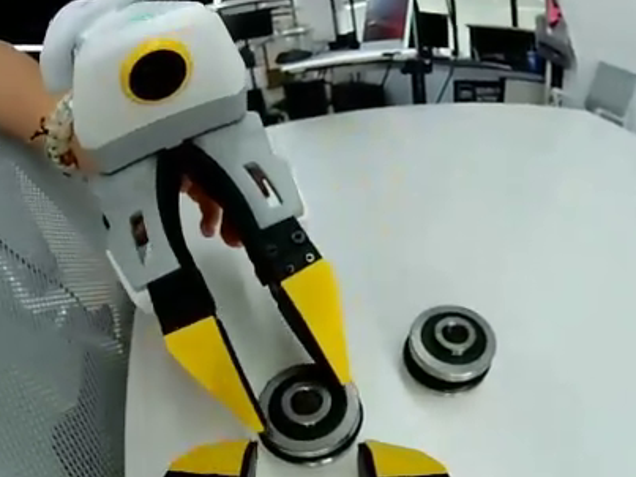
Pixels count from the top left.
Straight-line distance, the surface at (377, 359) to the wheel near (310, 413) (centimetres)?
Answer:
~5.0 centimetres
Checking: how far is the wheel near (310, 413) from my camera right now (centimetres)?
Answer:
~11.5 centimetres
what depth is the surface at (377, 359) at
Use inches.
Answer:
~6.0 inches
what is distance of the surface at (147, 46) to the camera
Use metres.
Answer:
~0.096 metres
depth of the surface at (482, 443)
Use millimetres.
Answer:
~108 millimetres
